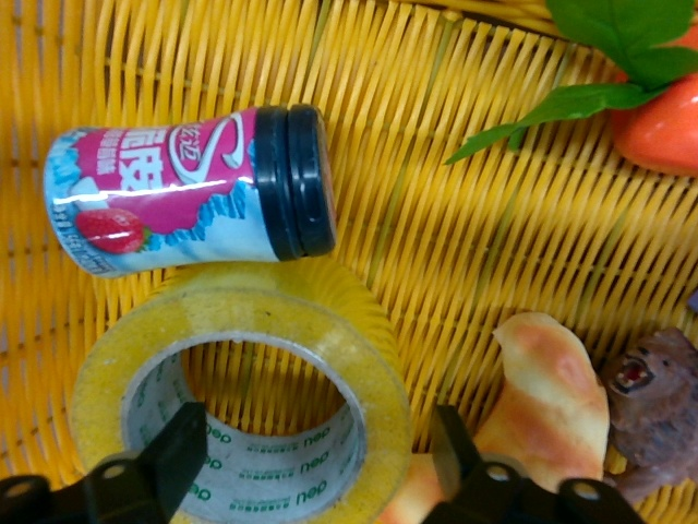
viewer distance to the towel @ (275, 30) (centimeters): not in the image
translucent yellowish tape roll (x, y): (245, 393)
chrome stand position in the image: no chrome stand in view
